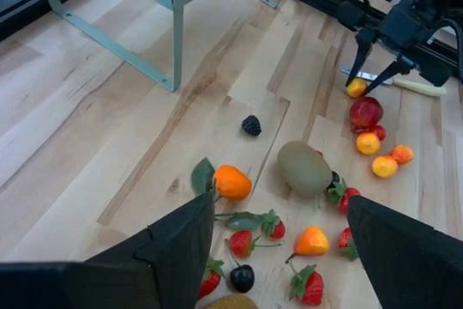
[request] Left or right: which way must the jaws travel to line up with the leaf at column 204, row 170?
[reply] Looks like left.
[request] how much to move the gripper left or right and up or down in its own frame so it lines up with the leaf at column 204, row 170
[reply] Move 7.1 centimeters left and 6.8 centimeters down.
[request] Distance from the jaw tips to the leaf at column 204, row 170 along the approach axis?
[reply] The leaf at column 204, row 170 is 20.0 centimeters ahead.
